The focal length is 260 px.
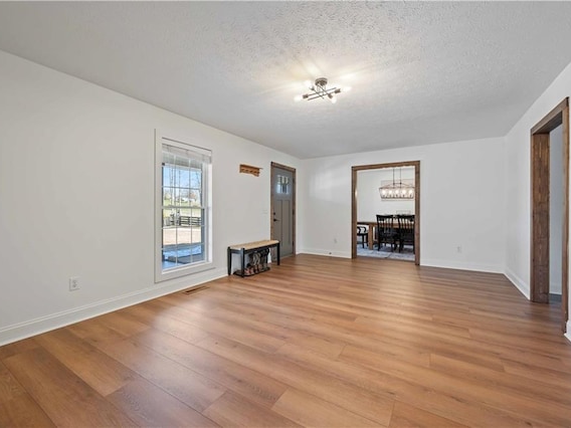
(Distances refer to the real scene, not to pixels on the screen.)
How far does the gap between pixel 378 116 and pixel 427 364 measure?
10.0 feet

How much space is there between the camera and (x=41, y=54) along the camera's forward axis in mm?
2180

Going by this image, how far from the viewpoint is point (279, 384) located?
170 centimetres

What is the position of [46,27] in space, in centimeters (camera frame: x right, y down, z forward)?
(-174, -135, 185)

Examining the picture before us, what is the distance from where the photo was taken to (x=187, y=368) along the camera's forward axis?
1.85 metres

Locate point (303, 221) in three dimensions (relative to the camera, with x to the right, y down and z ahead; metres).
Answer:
(0.45, 0.20, 6.95)

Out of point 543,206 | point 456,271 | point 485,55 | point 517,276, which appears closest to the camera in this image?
point 485,55

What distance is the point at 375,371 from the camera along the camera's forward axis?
6.12 feet

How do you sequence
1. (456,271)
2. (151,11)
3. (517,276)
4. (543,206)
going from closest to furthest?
1. (151,11)
2. (543,206)
3. (517,276)
4. (456,271)

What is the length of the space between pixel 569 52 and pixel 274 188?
4.51 m

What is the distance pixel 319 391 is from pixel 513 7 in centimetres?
271

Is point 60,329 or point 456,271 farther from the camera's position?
point 456,271

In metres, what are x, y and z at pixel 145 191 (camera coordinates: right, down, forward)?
(-1.75, -0.28, 3.21)

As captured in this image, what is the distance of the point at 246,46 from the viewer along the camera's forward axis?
2105 mm

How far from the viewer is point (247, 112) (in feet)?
11.5

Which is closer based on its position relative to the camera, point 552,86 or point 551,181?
point 552,86

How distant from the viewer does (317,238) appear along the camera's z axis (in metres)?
6.79

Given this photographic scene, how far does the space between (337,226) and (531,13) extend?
4.97 metres

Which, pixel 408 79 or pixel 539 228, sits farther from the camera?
pixel 539 228

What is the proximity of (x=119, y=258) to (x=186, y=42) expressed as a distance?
2358mm

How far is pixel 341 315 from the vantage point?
282cm

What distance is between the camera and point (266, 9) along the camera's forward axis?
1714 millimetres

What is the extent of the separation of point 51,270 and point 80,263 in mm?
239
